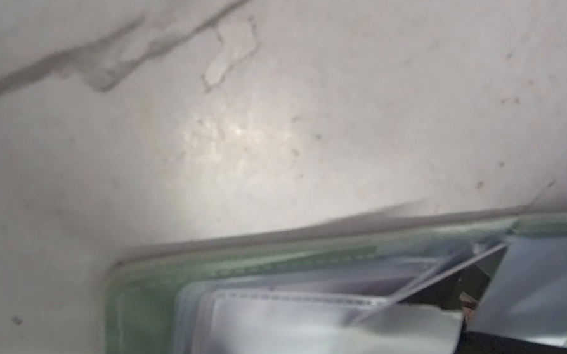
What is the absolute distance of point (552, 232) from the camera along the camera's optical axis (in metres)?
0.130

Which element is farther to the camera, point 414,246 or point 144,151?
point 414,246

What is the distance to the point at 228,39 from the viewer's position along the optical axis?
62 millimetres

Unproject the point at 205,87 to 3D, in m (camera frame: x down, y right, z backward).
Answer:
(-0.013, -0.013, -0.065)

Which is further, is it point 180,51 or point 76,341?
point 76,341

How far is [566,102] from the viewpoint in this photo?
0.102 metres

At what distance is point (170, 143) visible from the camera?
6.7 centimetres

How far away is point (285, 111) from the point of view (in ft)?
0.240

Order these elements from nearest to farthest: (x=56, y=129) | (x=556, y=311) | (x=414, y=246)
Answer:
1. (x=56, y=129)
2. (x=414, y=246)
3. (x=556, y=311)

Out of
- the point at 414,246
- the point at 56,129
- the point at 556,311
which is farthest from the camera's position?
the point at 556,311

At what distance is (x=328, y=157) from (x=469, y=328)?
8.7cm

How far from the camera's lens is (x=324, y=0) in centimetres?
6.5

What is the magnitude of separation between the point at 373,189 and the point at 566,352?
7.9 cm

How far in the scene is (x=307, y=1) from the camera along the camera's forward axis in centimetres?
6.4

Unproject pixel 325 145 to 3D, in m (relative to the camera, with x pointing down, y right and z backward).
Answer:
(-0.006, 0.007, -0.081)

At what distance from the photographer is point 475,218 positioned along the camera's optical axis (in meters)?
0.114

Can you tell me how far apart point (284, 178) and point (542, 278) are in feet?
0.332

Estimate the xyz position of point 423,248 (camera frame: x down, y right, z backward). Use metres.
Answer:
(0.016, 0.033, -0.111)

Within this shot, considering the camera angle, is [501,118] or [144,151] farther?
[501,118]

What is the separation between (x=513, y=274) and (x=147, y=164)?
0.113 m

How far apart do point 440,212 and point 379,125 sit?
34 millimetres

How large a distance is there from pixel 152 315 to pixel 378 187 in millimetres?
54

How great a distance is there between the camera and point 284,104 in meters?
0.072
